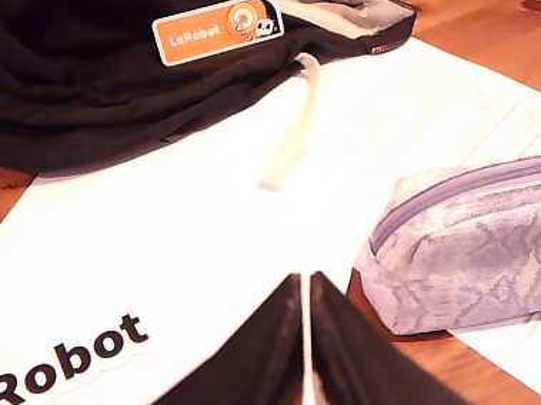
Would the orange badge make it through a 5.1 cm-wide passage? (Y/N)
Y

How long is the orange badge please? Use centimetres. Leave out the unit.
10.1

